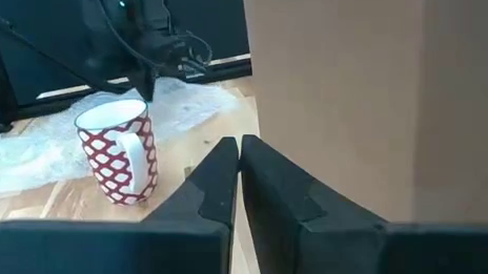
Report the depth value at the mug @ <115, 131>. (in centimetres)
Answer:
36.8 cm
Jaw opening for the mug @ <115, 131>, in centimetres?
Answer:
7.6 cm
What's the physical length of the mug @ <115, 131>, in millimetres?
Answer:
132 mm
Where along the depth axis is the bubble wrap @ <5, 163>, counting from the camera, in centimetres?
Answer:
56.1 cm
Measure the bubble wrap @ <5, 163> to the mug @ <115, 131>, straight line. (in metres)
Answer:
0.312 m
